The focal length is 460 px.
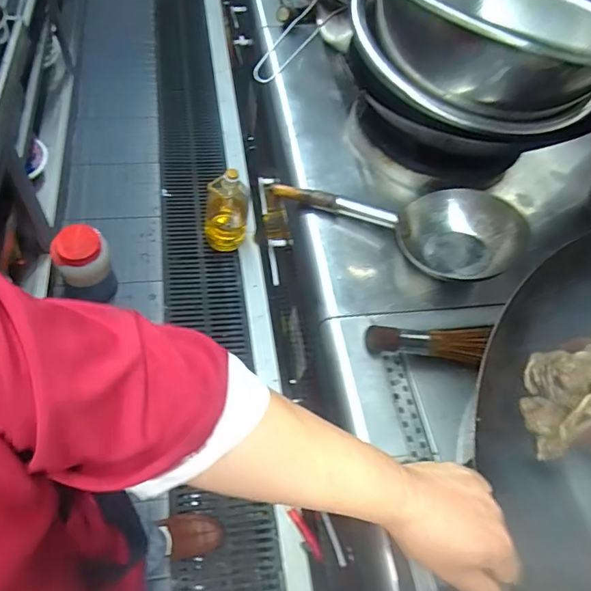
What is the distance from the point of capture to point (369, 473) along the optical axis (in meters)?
0.372

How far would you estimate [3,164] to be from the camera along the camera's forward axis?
100.2cm

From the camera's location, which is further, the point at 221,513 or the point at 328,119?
the point at 221,513

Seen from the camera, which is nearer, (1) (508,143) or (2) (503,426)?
(2) (503,426)

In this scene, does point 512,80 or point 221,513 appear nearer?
point 512,80

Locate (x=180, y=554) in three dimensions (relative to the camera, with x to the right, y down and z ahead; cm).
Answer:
(-30.8, 67.2, 123.3)

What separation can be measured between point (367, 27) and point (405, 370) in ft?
2.076

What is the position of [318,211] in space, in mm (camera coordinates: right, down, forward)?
(39, -166, 887)

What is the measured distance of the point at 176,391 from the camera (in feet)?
1.033

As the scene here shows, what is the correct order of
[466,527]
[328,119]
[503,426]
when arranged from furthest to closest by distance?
[328,119] > [503,426] > [466,527]

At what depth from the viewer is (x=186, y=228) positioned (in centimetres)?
178.0

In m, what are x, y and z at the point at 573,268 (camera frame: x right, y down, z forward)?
(0.377, -0.042, 0.690)

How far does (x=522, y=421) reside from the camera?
66.6 centimetres

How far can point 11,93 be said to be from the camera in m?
0.908

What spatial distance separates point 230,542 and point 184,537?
5.56 inches

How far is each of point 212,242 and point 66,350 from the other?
1.526m

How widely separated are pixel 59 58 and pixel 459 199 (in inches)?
74.01

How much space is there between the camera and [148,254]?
66.26 inches

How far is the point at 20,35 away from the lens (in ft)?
3.148

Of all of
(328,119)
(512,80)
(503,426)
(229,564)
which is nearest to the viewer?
(503,426)

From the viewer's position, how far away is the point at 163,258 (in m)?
1.695

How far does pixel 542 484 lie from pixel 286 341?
630 millimetres

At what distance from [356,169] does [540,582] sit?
2.290ft
